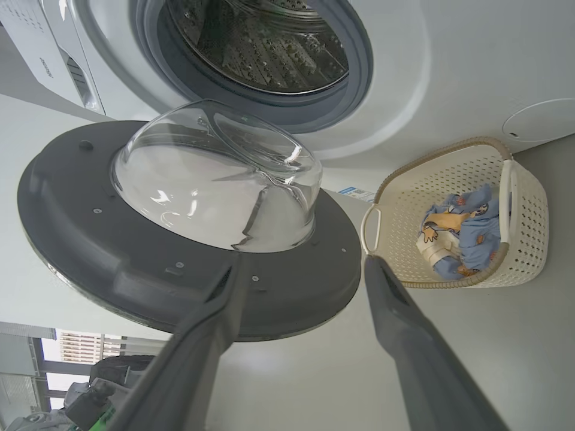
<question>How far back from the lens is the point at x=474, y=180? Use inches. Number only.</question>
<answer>20.2</answer>
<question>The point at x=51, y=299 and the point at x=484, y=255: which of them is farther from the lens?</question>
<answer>point at x=51, y=299</answer>
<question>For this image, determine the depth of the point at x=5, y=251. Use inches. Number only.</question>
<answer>70.6</answer>
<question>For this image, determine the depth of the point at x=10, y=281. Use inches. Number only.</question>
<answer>76.2</answer>
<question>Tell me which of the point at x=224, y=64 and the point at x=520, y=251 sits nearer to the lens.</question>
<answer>point at x=520, y=251</answer>
